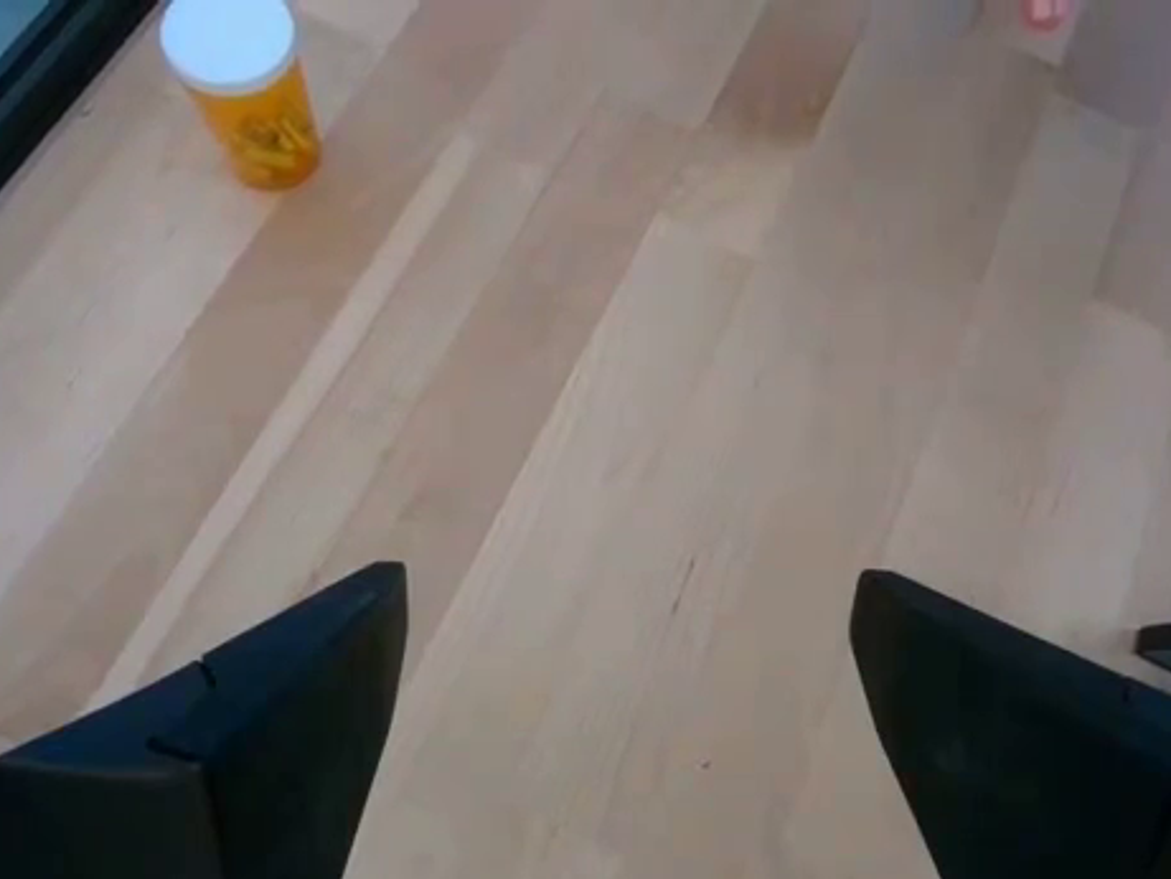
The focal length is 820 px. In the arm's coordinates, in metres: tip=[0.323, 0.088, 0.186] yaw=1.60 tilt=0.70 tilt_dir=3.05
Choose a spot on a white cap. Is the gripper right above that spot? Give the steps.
White cap: pixel (242, 62)
Going straight down, the gripper lands at: (537, 704)
Offset right in the image ~ -0.108 m
Offset up in the image ~ 0.209 m
Image right, in the arm's axes = (cos(yaw), sin(yaw)) = (cos(1.60), sin(1.60)) = (-0.029, 1.000)
Image up, in the arm's axes = (-sin(yaw), cos(yaw)) = (-1.000, -0.029)
Move = offset right * image right + offset up * image up = -0.108 * (-0.029, 1.000) + 0.209 * (-1.000, -0.029) = (-0.206, -0.114) m
New position = tip + move = (0.323, 0.088) + (-0.206, -0.114) = (0.117, -0.026) m
Length of the move = sqrt((-0.206)**2 + (-0.114)**2) = 0.235 m
Lined up (within 0.02 m)? 0.235 >= 0.02, so no
